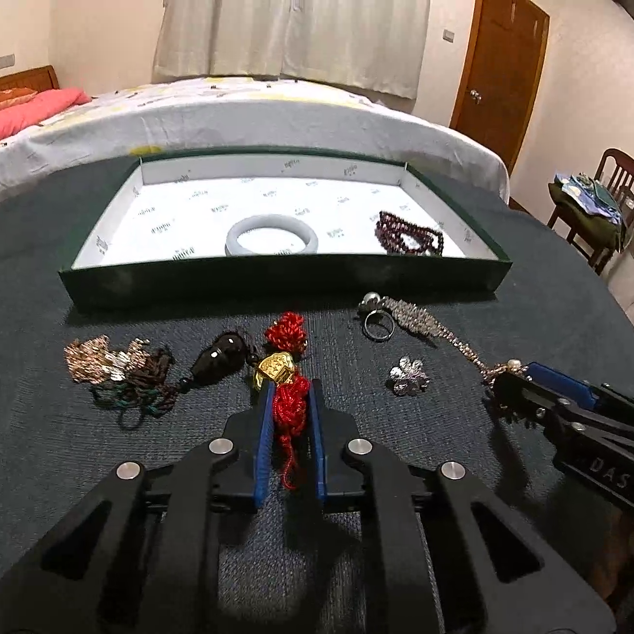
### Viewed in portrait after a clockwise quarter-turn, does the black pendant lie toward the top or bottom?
top

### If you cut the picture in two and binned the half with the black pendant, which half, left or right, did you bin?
left

